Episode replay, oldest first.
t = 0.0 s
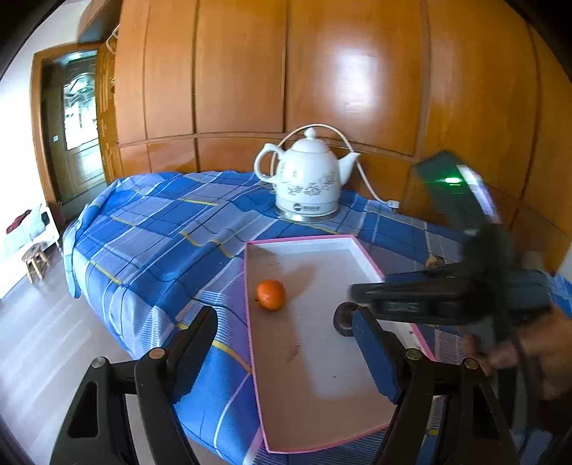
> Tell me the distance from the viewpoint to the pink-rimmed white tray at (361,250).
Roughly 13.7 inches.
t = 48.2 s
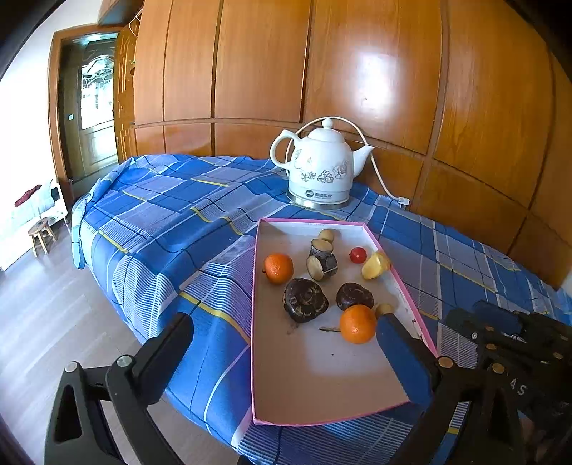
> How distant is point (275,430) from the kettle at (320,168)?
17.2 inches
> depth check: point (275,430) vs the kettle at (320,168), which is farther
The kettle at (320,168), I'd say.
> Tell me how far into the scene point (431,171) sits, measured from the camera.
Maybe 18.8 inches.
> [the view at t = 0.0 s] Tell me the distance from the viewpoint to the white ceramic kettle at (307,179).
That's 16.9 inches.
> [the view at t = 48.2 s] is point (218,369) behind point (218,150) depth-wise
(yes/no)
no
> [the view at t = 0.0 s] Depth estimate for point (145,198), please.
That's 24.2 inches.
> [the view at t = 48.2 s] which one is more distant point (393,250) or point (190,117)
Point (190,117).
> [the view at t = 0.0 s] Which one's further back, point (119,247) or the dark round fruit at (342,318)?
Point (119,247), by depth.
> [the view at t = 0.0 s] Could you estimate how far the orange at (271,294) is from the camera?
10.2 inches.
